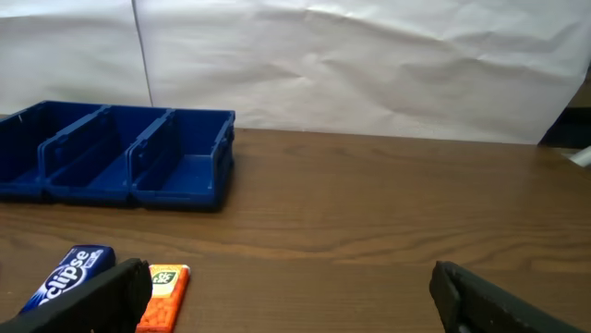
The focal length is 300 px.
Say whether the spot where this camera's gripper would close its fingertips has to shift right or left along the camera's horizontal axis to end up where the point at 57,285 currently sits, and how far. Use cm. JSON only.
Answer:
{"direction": "left", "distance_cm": 19.6}

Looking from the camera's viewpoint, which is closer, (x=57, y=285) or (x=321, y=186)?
(x=57, y=285)

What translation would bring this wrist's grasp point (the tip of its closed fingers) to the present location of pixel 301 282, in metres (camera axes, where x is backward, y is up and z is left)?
(-0.198, -0.081, -0.007)

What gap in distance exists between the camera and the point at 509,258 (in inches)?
13.47

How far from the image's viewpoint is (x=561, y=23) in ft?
1.638

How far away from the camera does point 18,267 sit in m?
0.294

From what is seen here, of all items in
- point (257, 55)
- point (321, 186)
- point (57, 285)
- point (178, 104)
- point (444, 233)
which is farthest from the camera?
point (178, 104)

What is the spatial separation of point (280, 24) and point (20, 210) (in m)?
0.445

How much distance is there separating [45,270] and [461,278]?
1.189 feet

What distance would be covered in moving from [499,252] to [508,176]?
219 mm

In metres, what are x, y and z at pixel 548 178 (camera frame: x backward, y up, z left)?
(-0.512, -0.015, -0.434)

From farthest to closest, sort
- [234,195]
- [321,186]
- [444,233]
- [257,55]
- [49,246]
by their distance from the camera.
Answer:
1. [257,55]
2. [321,186]
3. [234,195]
4. [444,233]
5. [49,246]

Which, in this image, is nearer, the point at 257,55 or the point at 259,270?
the point at 259,270

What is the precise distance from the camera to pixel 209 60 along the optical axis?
0.531 meters

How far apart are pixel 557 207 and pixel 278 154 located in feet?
1.407

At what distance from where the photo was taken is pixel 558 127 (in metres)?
0.698

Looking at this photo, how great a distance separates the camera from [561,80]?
549 millimetres

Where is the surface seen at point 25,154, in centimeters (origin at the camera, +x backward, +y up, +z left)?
(-41.5, 2.1, 37.1)

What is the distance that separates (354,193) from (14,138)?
467mm

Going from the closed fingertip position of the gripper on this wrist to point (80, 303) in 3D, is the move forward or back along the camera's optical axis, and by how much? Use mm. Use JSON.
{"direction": "back", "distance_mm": 33}

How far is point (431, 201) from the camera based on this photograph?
0.433 meters

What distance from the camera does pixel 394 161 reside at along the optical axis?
1.740 feet

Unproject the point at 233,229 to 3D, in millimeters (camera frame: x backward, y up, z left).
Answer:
(-358, -71, 72)

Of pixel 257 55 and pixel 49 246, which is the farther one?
pixel 257 55

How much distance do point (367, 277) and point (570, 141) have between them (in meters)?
0.737

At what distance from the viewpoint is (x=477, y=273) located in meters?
0.320

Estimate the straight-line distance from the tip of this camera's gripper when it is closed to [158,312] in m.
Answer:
0.199
